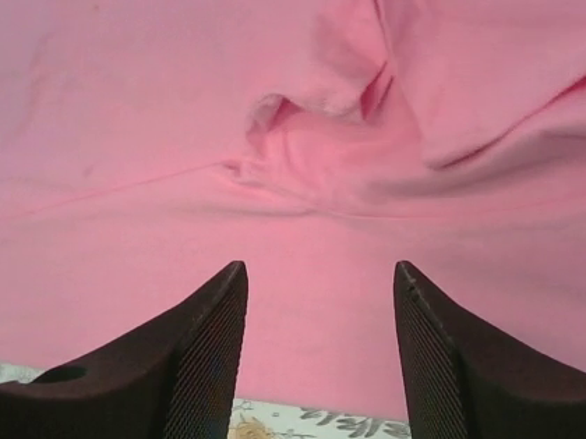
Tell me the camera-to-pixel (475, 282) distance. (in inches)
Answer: It's 8.7 in away.
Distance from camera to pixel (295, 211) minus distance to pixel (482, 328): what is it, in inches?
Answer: About 6.8 in.
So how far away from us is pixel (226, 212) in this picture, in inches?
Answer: That's 11.6 in.
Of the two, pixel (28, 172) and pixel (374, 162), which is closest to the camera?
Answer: Pretty sure it's pixel (374, 162).
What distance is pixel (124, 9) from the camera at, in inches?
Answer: 12.5 in.
